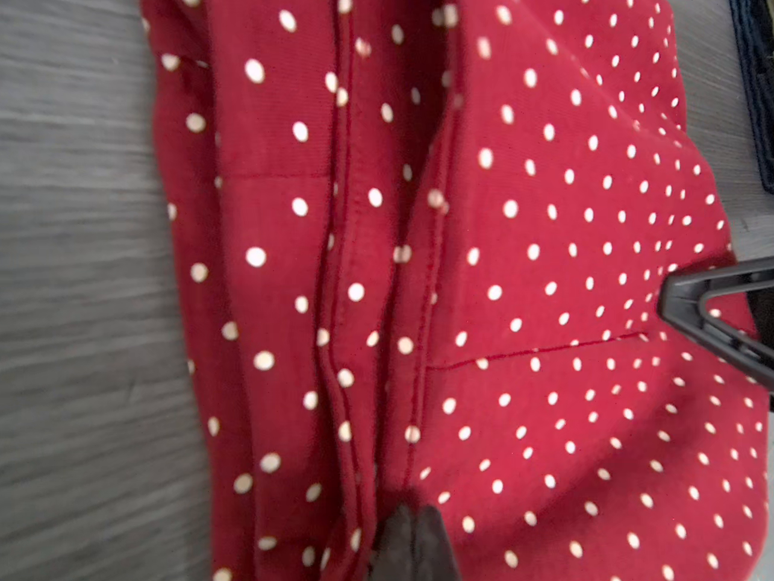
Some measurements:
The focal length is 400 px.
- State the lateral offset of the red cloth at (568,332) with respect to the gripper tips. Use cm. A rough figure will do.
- 5 cm right or so.
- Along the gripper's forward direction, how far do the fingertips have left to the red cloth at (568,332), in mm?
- 54 mm in the pointing direction.
